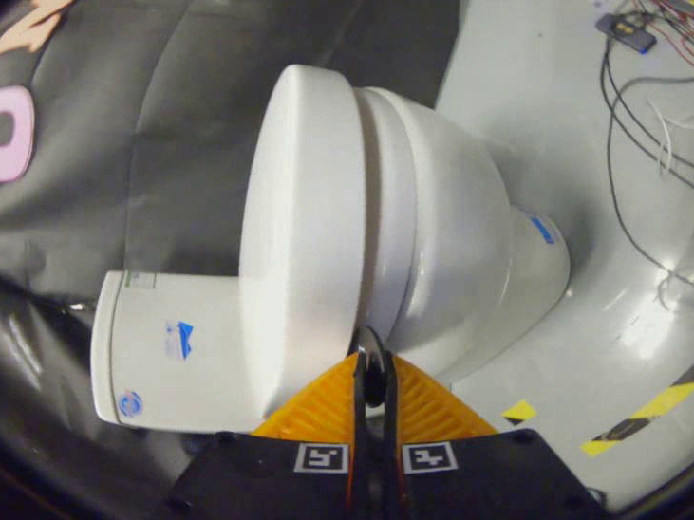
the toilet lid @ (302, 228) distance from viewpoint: 5 inches
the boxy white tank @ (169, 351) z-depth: 15 inches
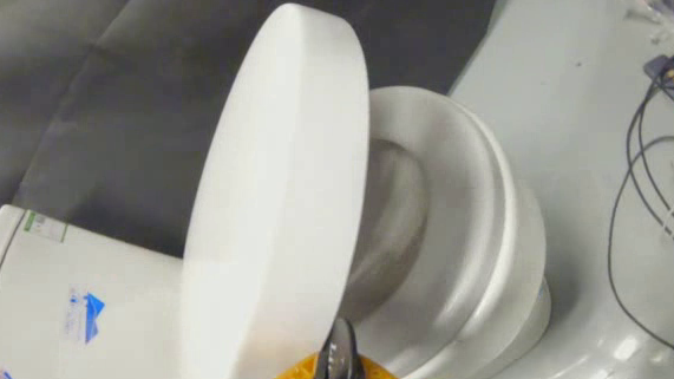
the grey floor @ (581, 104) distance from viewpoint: 23 inches
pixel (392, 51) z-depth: 28 inches
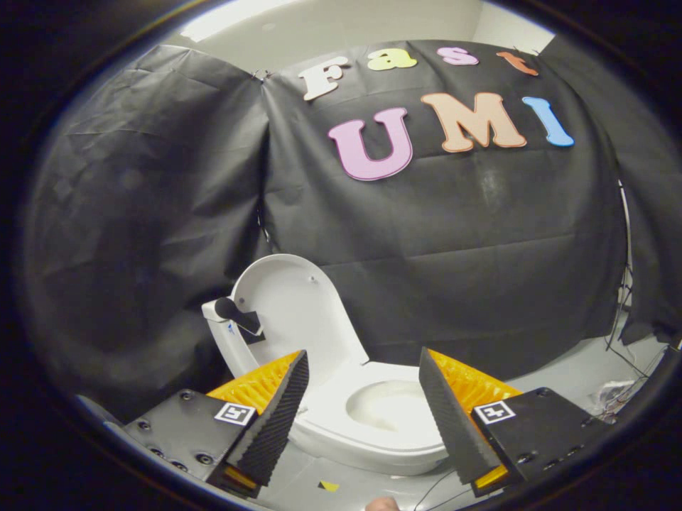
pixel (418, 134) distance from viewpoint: 26 inches
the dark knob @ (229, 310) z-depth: 15 inches
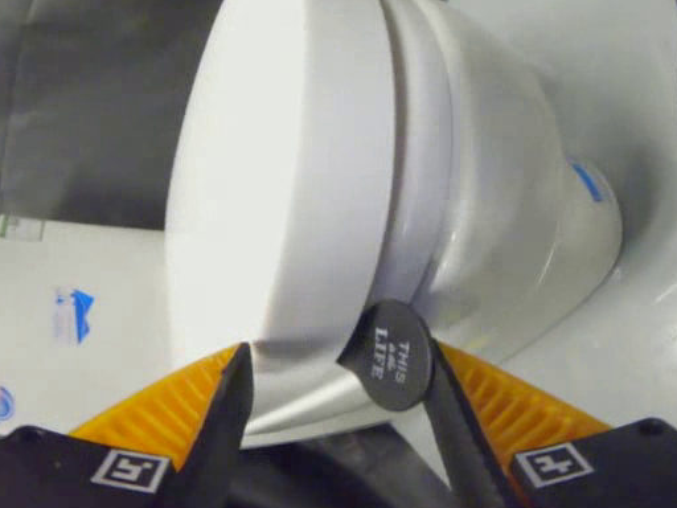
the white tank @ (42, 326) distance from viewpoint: 15 inches
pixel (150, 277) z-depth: 18 inches
